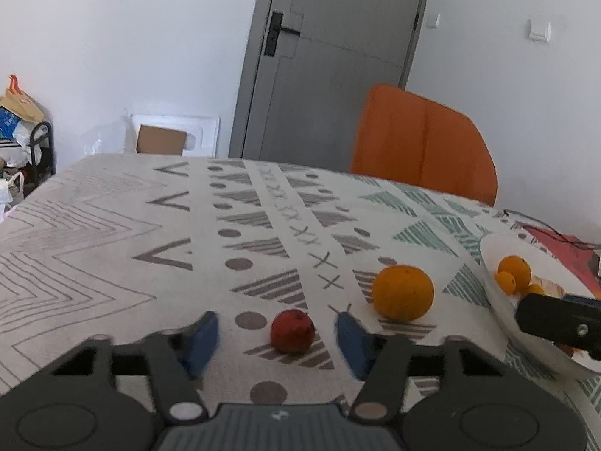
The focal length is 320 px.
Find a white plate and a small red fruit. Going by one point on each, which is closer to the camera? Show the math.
White plate: pixel (495, 246), depth ≈ 27.0 cm
Small red fruit: pixel (292, 328), depth ≈ 15.8 cm
Comparison: 15.8 < 27.0
Answer: small red fruit
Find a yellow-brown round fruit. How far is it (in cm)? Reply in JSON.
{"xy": [516, 265], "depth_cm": 24.5}
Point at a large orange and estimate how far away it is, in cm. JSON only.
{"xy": [403, 292], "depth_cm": 19.0}
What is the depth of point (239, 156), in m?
1.59
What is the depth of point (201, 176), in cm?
33.9
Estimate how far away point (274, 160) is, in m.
1.63
